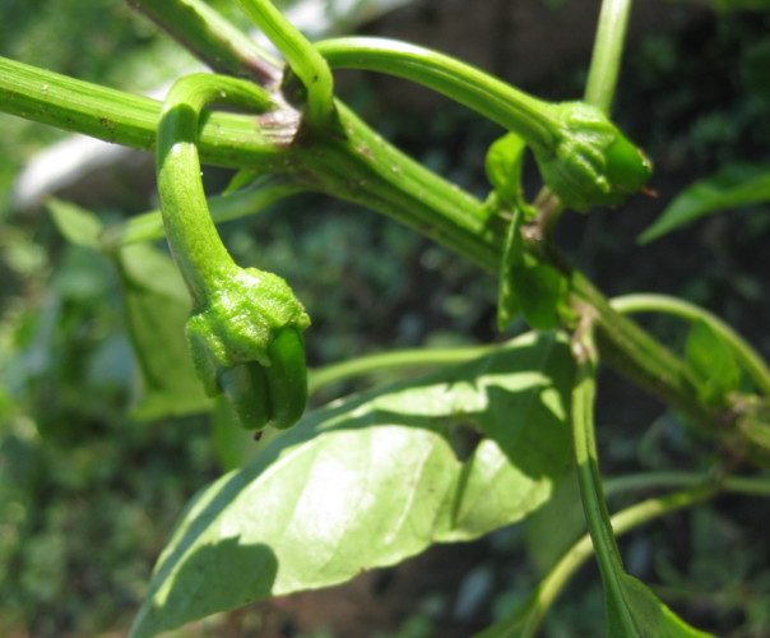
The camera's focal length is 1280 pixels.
1. In the actual world, the point at (x=143, y=305) is how far from the young green pepper at (x=217, y=286)? Answer in centimetres. Use a full sentence.
A straight line from the point at (x=143, y=305) to the young green pepper at (x=217, y=286) would be 10.3cm long.
2. Estimate depth: the young green pepper at (x=217, y=286). Answer in centimetres. Use a full sentence.
The young green pepper at (x=217, y=286) appears at a camera distance of 14.8cm.
3. How much further away from here is the point at (x=143, y=305) than the green stem at (x=449, y=83)? Answer in centimetres. Use a full sentence.
From the viewpoint, the point at (x=143, y=305) is farther than the green stem at (x=449, y=83) by approximately 8.0cm.
4. Which is further off, the point at (x=254, y=345) or the point at (x=610, y=152)? Use a full sentence.
Given the point at (x=254, y=345) and the point at (x=610, y=152), the farther one from the lens is the point at (x=610, y=152).
5. Where along the depth axis is the point at (x=214, y=304), counting from the camera? Answer in centimetres. Use a full sentence.
The point at (x=214, y=304) has a depth from the camera of 14.8cm.
6. Checking: how far is the green stem at (x=449, y=83) from the point at (x=214, y=304)? Answer in centimetres. Use a full sentence.
The distance of the green stem at (x=449, y=83) from the point at (x=214, y=304) is about 4.5cm.
